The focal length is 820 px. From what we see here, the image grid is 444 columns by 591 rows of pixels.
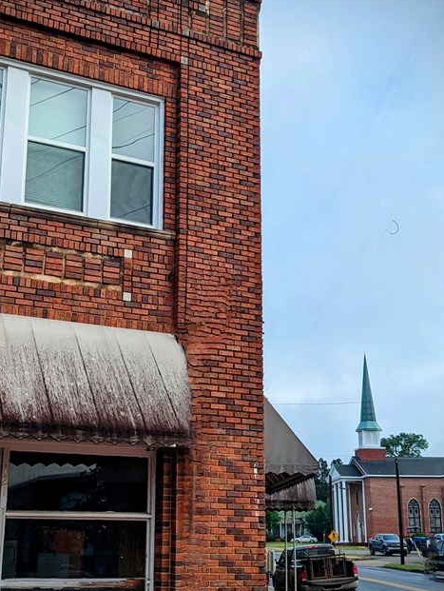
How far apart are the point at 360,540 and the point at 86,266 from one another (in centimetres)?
7102

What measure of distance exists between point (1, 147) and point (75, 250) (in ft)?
5.13

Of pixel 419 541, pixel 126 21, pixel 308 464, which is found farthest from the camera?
pixel 419 541

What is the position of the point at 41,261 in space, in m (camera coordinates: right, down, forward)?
(-2.16, -0.41, 9.76)

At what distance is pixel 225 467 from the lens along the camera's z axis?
33.2 ft

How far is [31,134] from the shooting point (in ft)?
33.8

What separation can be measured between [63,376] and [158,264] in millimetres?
2201

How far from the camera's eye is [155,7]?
11.2 metres

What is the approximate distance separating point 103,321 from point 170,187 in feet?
6.96

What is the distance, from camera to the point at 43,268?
9750 mm

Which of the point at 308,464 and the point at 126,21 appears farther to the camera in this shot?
the point at 308,464

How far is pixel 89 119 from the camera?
35.0 ft

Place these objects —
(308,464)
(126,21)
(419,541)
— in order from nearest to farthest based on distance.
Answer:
(126,21), (308,464), (419,541)

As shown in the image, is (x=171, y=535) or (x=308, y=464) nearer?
(x=171, y=535)

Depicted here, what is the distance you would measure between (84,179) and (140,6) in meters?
2.63

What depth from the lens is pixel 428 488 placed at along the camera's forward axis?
7513 cm

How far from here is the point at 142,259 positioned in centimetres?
1040

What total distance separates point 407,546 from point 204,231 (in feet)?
166

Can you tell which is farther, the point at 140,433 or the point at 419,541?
the point at 419,541

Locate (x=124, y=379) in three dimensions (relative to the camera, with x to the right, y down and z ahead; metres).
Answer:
(-1.11, 0.95, 9.33)

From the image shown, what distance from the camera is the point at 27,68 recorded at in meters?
10.3

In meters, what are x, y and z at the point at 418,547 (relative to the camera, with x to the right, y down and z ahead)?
(13.70, 17.55, 57.83)

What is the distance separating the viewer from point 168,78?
11.2 metres
